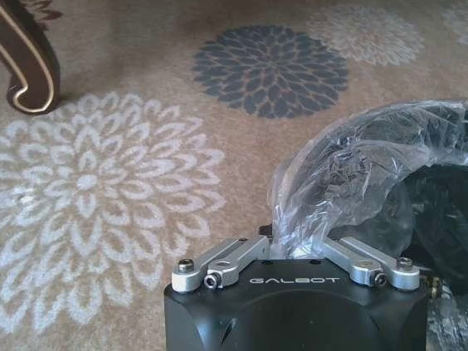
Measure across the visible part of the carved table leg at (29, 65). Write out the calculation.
True span ≈ 19.9 cm
Endpoints: (19, 2), (38, 113)
Span in the image = sqrt((38 - 19)^2 + (113 - 2)^2) = 113 px
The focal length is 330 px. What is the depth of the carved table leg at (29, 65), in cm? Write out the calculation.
Distance from the camera = focal length * true span / span in the image = 330 * 19.9 / 113 = 58.1 cm
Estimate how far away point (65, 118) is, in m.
0.626
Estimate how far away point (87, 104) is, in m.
0.654
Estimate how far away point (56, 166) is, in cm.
55.4
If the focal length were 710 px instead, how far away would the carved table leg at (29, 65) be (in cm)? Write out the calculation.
Distance from the camera = focal length * true span / span in the image = 710 * 19.9 / 113 = 125.0 cm
